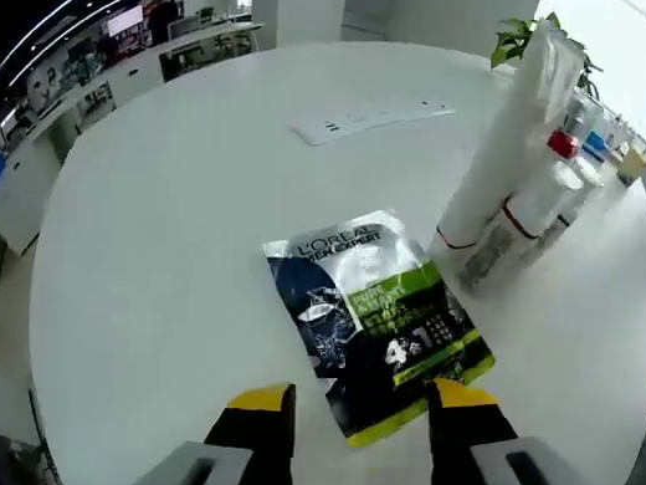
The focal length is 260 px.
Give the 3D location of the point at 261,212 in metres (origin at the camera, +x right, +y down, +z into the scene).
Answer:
(-0.054, -0.027, 0.225)

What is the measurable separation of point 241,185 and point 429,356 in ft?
0.719

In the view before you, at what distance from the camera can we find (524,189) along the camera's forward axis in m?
0.109

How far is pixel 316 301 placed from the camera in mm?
171

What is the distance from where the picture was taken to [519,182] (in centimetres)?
10.8

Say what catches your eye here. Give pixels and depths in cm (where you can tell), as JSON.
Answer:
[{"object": "tall white tube", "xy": [501, 162], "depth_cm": 10.6}, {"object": "white power strip", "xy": [370, 121], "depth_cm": 32.8}, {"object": "potted plant", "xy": [507, 47]}, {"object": "red collar", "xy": [563, 143], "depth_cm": 9.9}, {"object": "round white table", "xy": [172, 261], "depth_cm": 19.5}]

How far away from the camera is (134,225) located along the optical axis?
0.721 ft

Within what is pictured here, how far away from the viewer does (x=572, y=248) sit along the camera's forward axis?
21.0 centimetres

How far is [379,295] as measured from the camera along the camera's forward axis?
0.173 m

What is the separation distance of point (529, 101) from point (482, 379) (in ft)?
0.569

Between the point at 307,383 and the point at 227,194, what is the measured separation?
18.2 centimetres

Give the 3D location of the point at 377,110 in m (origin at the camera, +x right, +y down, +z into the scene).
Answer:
(0.075, -0.200, 0.353)

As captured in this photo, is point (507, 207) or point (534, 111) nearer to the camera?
point (534, 111)

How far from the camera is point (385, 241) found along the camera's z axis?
0.668ft

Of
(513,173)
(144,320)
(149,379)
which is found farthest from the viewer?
(144,320)

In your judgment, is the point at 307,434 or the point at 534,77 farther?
the point at 307,434

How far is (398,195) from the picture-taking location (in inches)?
9.40

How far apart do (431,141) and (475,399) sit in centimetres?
31.8
